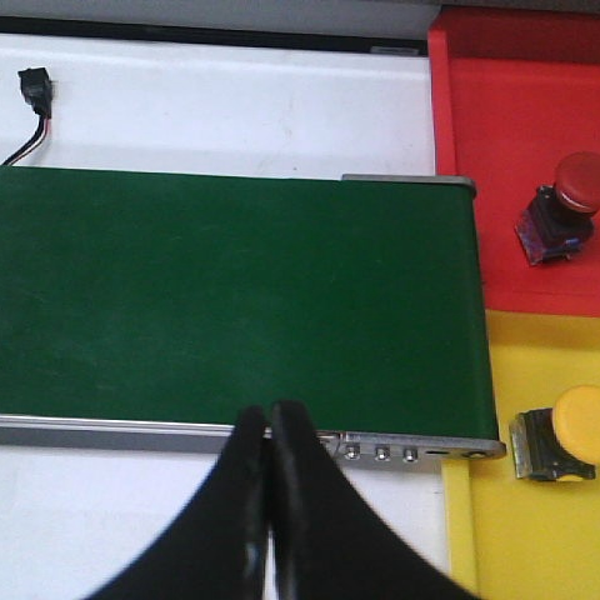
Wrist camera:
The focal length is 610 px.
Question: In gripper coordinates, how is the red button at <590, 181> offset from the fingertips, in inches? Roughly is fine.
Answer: right 7 in, up 0 in, forward 10 in

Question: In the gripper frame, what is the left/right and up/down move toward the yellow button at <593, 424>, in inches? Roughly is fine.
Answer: right 6 in, down 4 in

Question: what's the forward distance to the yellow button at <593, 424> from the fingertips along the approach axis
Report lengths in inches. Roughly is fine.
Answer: 6 in

